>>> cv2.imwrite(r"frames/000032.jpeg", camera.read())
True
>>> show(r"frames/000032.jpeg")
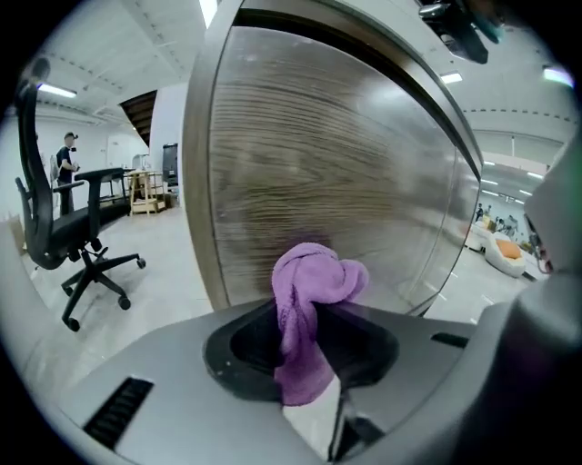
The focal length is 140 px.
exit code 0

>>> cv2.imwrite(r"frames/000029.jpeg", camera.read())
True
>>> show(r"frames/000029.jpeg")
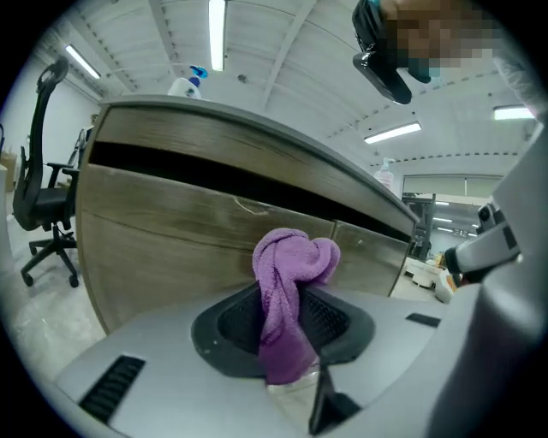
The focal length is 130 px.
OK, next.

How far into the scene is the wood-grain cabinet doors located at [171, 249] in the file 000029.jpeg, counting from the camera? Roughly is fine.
About 0.12 m.
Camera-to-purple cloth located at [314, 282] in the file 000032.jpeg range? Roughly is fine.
0.09 m, roughly.
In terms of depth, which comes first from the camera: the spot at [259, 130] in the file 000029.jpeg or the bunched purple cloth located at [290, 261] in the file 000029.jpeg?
The bunched purple cloth located at [290, 261] in the file 000029.jpeg is closest.
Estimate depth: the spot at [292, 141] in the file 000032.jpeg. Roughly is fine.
It's roughly 0.08 m from the lens.
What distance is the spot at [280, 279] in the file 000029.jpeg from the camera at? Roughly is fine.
It's 0.09 m away.
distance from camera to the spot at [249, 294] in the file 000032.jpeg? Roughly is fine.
About 0.13 m.
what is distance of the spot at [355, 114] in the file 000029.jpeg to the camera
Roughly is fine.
The depth is 1.90 m.
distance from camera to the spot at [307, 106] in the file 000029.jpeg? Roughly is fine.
I'd estimate 2.14 m.
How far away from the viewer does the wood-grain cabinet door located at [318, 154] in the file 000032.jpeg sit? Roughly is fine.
Close to 0.09 m.
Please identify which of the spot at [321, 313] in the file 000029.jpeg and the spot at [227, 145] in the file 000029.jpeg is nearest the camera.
The spot at [321, 313] in the file 000029.jpeg is the nearer one.
